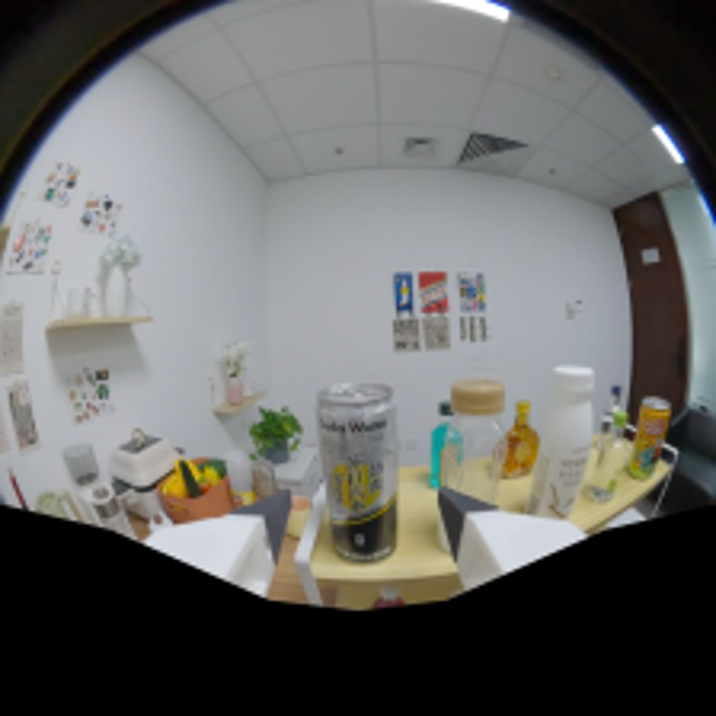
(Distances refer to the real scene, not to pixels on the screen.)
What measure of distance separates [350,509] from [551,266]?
96.71 inches

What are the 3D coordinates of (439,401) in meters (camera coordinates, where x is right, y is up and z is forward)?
(0.603, -0.306, 2.000)

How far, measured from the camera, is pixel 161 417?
0.860 meters

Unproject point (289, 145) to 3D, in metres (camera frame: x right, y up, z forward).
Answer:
(-0.468, 1.460, 1.429)

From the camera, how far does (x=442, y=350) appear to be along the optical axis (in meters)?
1.951

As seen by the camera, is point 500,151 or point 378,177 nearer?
point 500,151

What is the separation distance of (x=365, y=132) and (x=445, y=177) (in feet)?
2.572

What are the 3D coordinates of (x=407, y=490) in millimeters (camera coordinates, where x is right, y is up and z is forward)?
(58, -153, 298)

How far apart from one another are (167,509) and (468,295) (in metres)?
2.077

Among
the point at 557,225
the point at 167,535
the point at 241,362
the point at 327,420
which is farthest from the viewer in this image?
the point at 557,225

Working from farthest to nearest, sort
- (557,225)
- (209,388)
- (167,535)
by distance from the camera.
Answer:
(557,225), (209,388), (167,535)

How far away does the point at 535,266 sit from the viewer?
1825 millimetres

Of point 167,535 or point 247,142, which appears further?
point 247,142

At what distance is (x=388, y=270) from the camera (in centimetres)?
192.6

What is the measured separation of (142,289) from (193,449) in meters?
0.714

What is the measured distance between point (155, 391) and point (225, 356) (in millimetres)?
515

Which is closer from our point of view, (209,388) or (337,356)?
(209,388)

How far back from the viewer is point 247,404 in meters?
1.348

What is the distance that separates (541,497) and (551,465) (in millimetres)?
33

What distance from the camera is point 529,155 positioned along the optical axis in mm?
1347

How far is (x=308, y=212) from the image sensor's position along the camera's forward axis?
192.1cm

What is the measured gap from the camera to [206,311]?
1221mm

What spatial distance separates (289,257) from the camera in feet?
6.464
